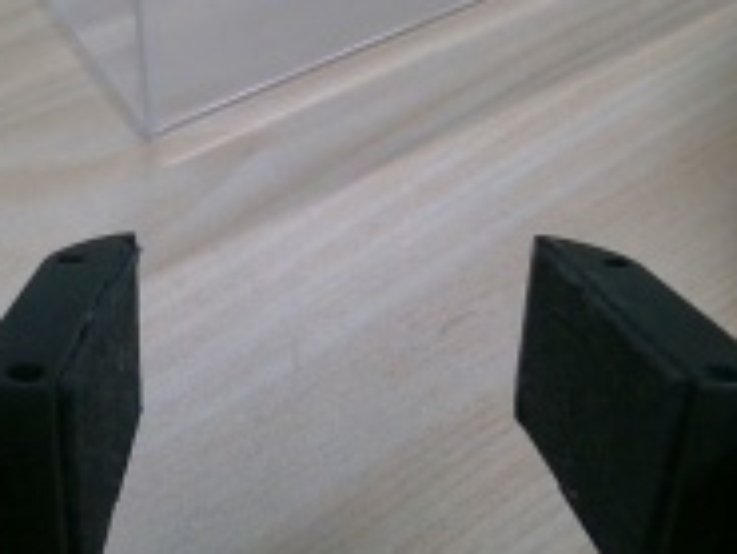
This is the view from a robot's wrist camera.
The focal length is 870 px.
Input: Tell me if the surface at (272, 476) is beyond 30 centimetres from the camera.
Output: No.
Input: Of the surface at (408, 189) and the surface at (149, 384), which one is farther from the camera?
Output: The surface at (408, 189).
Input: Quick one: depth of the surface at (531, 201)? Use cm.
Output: Roughly 18.9 centimetres.
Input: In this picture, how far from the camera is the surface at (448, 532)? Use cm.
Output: Roughly 14.5 centimetres.
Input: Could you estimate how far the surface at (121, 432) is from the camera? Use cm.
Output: Roughly 9.5 centimetres.
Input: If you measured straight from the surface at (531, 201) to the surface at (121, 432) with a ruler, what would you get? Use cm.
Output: Roughly 11.7 centimetres.
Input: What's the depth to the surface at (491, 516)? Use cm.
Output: Roughly 14.8 centimetres.
